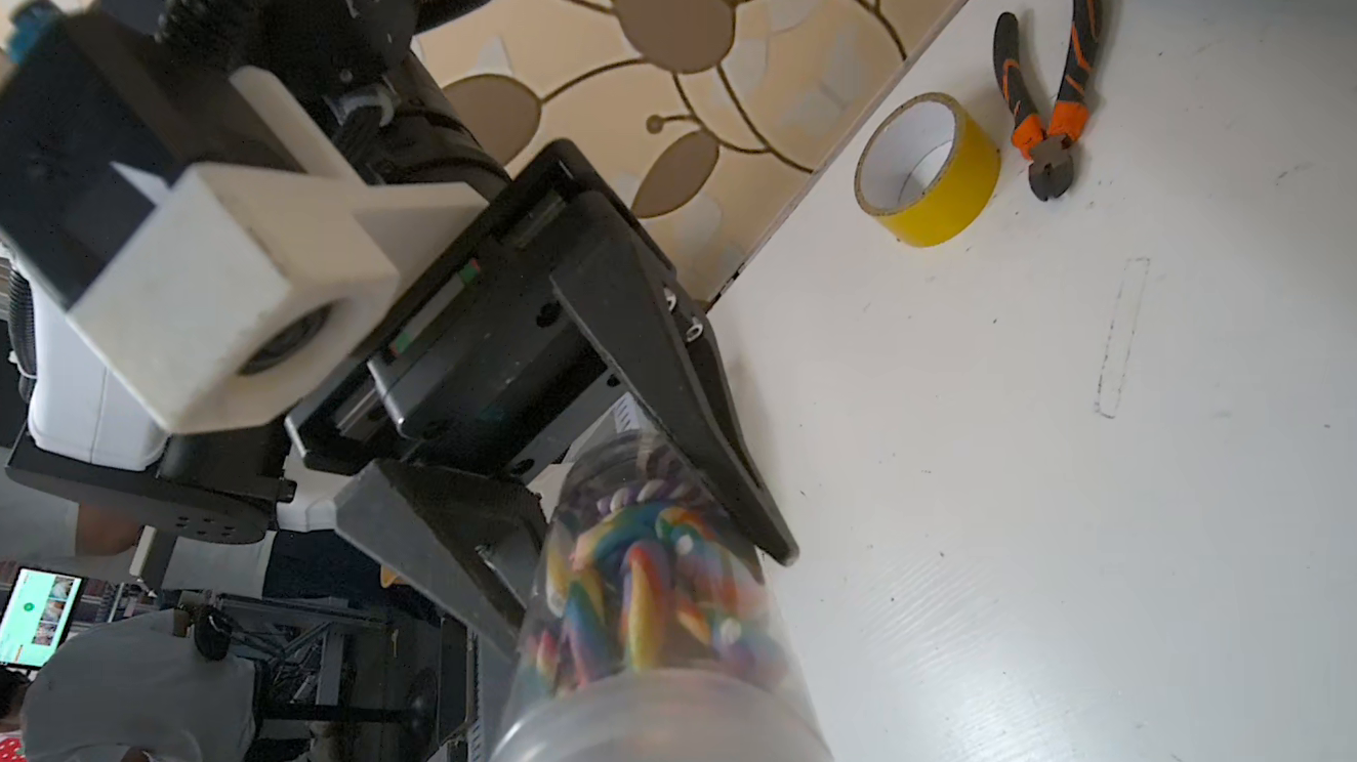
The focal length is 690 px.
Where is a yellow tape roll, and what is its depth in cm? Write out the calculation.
Location: (924, 177)
Edges: (880, 125), (973, 218)
Apparent size = √((973 - 880)² + (218 - 125)²) = 132 px
True size ≈ 10.0 cm
Distance from the camera = focal length × true size / apparent size = 690 × 10.0 / 132 = 52.3 cm
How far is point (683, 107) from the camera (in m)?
0.65
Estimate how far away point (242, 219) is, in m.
0.08
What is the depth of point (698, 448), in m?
0.14
